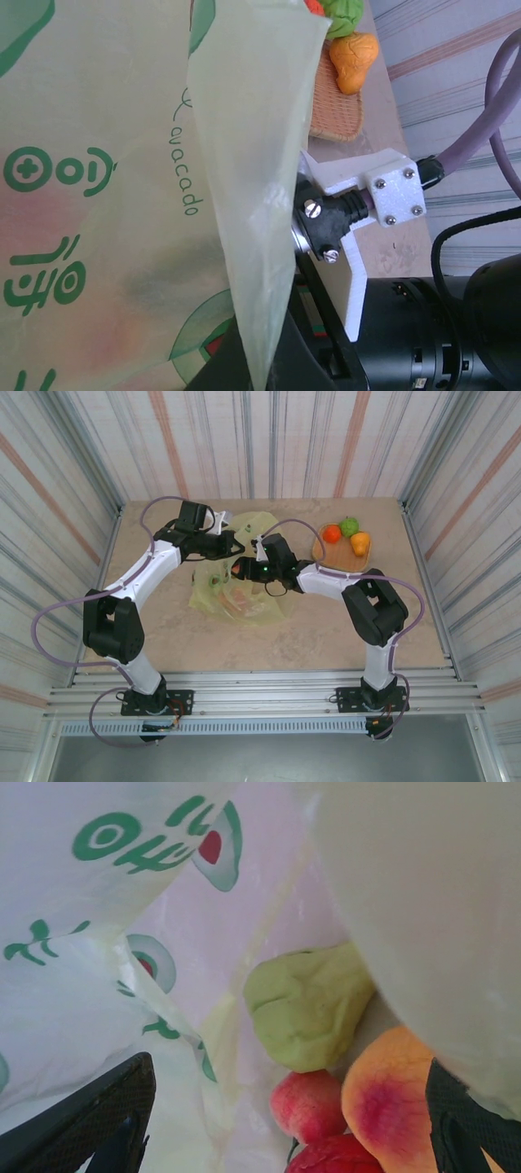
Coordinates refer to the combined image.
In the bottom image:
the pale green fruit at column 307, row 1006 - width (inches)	3
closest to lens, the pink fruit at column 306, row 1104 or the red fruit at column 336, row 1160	red fruit
